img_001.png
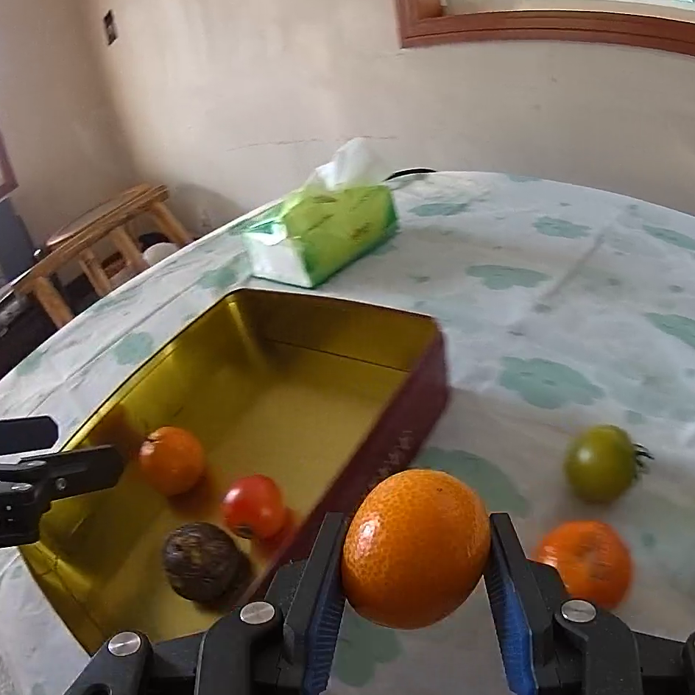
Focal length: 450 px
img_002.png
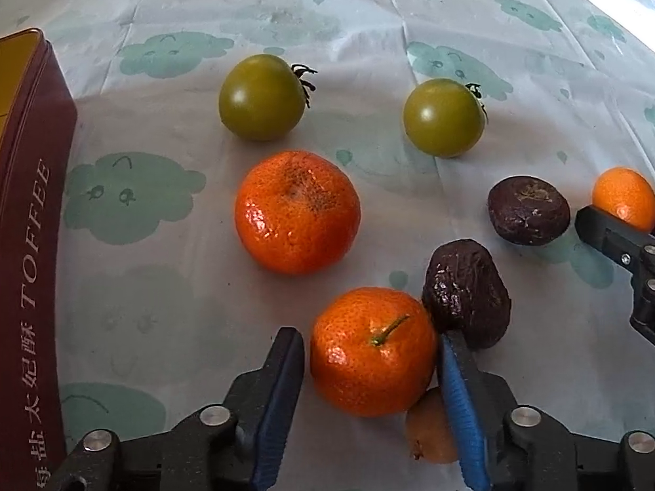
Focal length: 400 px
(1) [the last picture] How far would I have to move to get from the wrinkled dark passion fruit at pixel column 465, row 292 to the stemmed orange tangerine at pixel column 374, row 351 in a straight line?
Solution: A string stretched from the wrinkled dark passion fruit at pixel column 465, row 292 to the stemmed orange tangerine at pixel column 374, row 351 would measure 0.037 meters.
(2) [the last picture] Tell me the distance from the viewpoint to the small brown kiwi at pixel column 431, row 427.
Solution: The small brown kiwi at pixel column 431, row 427 lies at roughly 0.110 meters from the camera.
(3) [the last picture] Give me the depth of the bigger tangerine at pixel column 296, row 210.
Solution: The picture puts the bigger tangerine at pixel column 296, row 210 at a depth of 0.122 meters.
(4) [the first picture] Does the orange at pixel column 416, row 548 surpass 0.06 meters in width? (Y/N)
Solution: N
